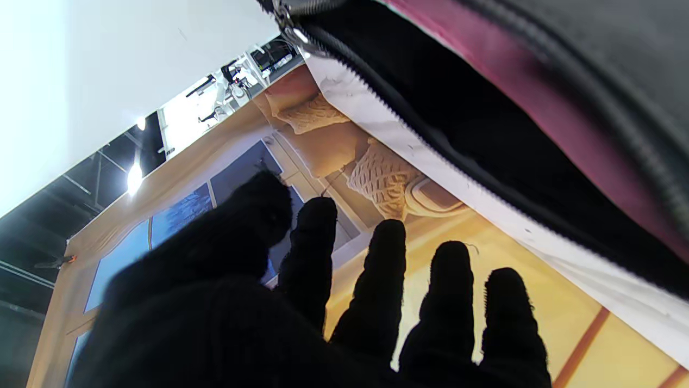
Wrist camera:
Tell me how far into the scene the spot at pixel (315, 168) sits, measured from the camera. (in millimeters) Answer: The camera is 823 mm from the spot at pixel (315, 168).
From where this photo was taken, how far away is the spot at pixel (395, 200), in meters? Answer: Close to 0.648 m.
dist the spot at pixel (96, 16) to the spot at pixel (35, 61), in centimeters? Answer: Around 23.4 cm, point to point.
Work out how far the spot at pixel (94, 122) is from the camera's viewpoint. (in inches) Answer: I'd say 44.9 in.
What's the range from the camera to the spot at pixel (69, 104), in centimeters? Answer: Estimated at 104.1 cm.
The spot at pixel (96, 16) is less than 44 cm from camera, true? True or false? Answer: False
